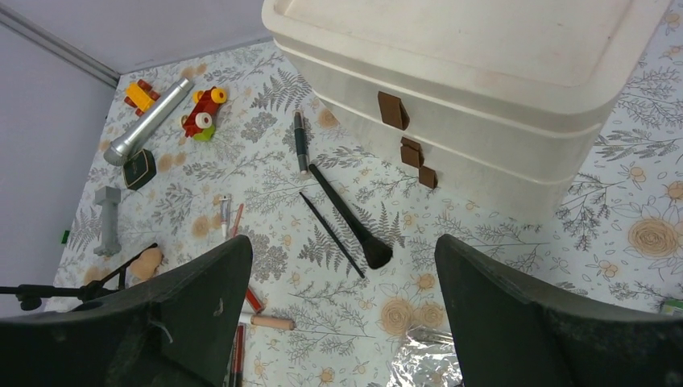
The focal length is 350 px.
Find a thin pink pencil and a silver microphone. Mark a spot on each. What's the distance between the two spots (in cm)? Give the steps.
Thin pink pencil: at (240, 209), depth ≈ 57.2 cm
Silver microphone: at (124, 147), depth ≈ 69.6 cm
Difference across the image ≈ 29.8 cm
Depth difference = 69.6 - 57.2 = 12.4 cm
Straight-line distance = sqrt(difference across the image^2 + depth difference^2) = sqrt(29.8^2 + 12.4^2) = 32.3 cm
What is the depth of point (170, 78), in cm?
76.0
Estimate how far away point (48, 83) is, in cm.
75.5
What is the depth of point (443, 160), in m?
0.340
